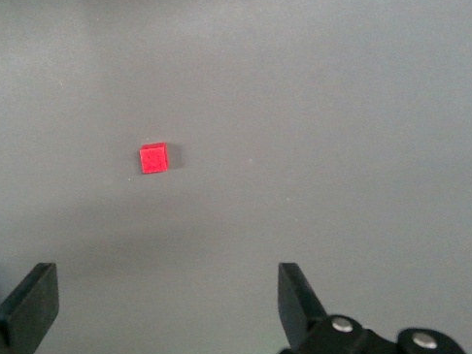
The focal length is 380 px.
For a two-finger grasp, how wide is the red cube (inches)? Digits only.
1.6
